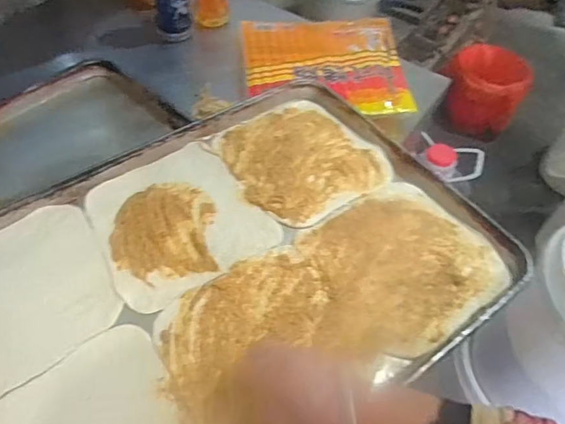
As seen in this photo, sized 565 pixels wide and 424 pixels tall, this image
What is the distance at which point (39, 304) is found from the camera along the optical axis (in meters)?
0.466

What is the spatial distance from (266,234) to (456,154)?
0.766m

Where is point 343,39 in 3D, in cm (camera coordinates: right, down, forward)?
(10.9, -31.6, 85.1)

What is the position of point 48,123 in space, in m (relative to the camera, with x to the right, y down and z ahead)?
(-0.353, -0.135, 0.657)

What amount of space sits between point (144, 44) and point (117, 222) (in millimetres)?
528

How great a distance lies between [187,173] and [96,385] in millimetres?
275

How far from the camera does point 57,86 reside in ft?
2.272

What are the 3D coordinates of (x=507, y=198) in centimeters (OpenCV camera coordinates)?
(80.6, -5.1, 176.1)

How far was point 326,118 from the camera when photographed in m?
0.683

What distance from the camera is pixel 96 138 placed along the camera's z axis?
2.161 ft

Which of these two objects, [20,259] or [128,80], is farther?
[128,80]

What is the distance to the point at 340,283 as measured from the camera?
521 mm

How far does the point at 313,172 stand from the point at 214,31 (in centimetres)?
50.0

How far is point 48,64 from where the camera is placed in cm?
99.9

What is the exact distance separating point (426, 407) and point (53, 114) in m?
0.628

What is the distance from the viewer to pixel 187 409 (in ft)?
1.397

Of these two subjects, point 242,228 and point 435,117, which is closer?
point 242,228

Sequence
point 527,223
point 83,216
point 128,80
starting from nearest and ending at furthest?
point 83,216 → point 128,80 → point 527,223

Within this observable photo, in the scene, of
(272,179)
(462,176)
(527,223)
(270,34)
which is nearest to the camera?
(272,179)

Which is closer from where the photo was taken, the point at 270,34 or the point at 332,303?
the point at 332,303

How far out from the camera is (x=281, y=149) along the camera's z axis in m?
0.633

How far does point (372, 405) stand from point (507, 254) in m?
0.309

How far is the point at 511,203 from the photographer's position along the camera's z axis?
1766 mm
